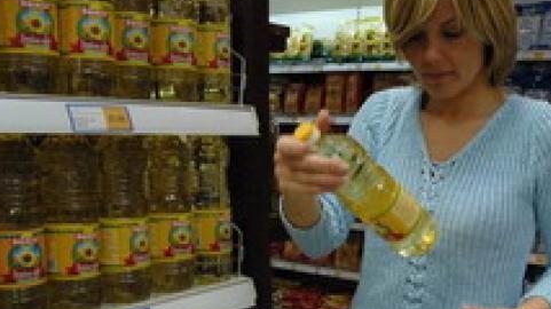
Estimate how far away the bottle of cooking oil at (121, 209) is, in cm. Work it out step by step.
Opposite edges: (120, 135), (126, 303)
Actual size ≈ 33.1 cm
Size in the image = √((126 − 120)² + (303 − 135)²) = 168 px
Focal length ≈ 650 px
Depth = focal length × actual size ÷ size in the image = 650 × 33.1 ÷ 168 = 128.1 cm
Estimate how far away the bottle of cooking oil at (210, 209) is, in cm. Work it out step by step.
Opposite edges: (209, 136), (215, 280)
Actual size ≈ 33.4 cm
Size in the image = √((215 − 209)² + (280 − 136)²) = 144 px
Depth = focal length × actual size ÷ size in the image = 650 × 33.4 ÷ 144 = 150.8 cm
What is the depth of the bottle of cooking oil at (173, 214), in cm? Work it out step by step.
Opposite edges: (169, 135), (172, 291)
Actual size ≈ 33.5 cm
Size in the image = √((172 − 169)² + (291 − 135)²) = 156 px
Depth = focal length × actual size ÷ size in the image = 650 × 33.5 ÷ 156 = 139.6 cm
